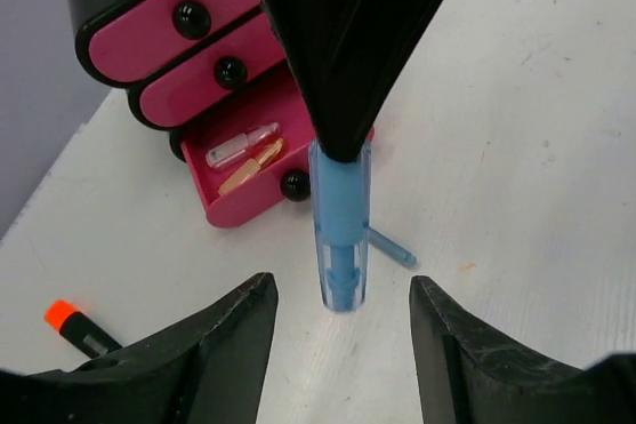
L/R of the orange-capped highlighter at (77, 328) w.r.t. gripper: left
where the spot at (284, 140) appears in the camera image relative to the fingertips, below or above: above
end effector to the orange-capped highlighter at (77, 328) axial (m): 0.12
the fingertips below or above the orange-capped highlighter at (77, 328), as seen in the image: above
